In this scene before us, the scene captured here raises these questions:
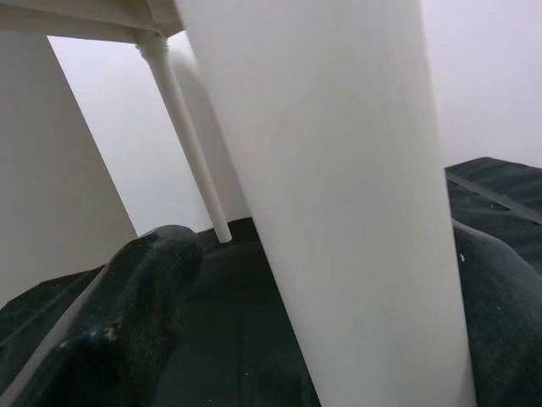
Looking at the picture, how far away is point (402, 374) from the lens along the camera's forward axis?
63mm

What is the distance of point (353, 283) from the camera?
0.200ft

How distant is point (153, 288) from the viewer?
6.9 centimetres

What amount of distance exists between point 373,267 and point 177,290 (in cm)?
4.6

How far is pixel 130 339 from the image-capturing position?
61 mm

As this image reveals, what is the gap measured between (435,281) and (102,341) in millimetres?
59

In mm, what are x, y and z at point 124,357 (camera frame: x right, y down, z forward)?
(-26, 28, 60)

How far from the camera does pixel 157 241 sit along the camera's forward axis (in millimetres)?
80

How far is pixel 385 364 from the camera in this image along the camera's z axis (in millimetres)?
63

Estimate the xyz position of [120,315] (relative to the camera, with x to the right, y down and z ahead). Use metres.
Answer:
(-0.026, 0.020, 0.059)

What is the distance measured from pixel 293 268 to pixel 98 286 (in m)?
0.038

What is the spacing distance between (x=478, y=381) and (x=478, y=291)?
0.017 meters

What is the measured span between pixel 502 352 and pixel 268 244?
4.4 cm

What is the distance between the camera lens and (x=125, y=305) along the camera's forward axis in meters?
0.060

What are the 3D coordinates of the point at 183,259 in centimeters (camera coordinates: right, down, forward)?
(-2.1, 1.5, 8.3)

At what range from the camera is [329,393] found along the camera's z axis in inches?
2.78

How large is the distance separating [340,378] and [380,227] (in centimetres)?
3.2

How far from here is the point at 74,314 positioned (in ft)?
0.197
